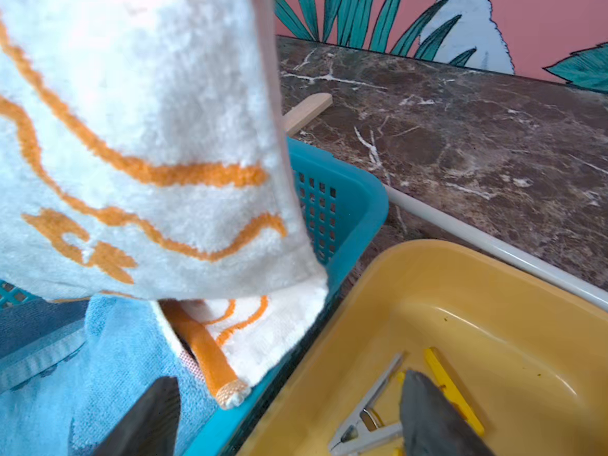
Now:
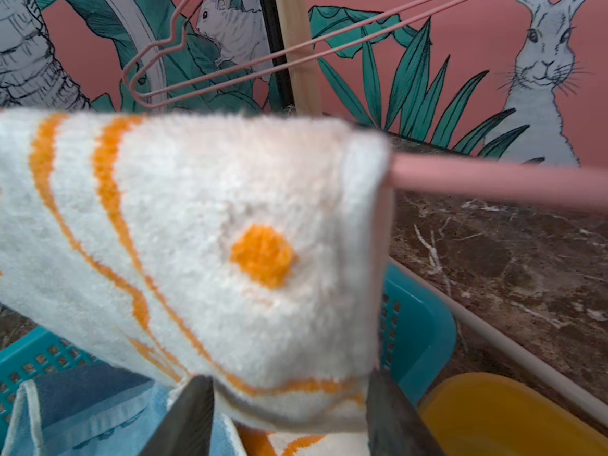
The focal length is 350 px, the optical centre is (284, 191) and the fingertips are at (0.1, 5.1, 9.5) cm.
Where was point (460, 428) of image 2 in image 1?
[398, 297]
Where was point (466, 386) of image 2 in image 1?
[401, 254]
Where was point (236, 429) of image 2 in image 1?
[165, 315]
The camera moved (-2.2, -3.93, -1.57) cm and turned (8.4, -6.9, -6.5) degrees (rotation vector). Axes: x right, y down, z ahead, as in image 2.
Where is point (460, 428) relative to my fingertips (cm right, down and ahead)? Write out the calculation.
In image 1: (398, 297)
Lens distortion: small, but non-square pixels can throw off triangulation
Depth ≈ 26.4 cm
Right of the camera ≈ 13.3 cm
Down from the camera ≈ 16.7 cm
From the fingertips = (right, down, depth) - fingertips = (13.3, 16.7, 26.4) - (0.1, 5.1, 9.5) = (13.2, 11.6, 16.9) cm
Would the fingertips close on that exact spot? no
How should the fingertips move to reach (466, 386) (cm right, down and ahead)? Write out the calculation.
In image 1: (401, 254)
Lens distortion: small, but non-square pixels can throw off triangulation
Depth ≈ 24.6 cm
Right of the camera ≈ 12.8 cm
Down from the camera ≈ 12.8 cm
From the fingertips = (right, down, depth) - fingertips = (12.8, 12.8, 24.6) - (0.1, 5.1, 9.5) = (12.7, 7.7, 15.1) cm
Would the fingertips close on that exact spot? no
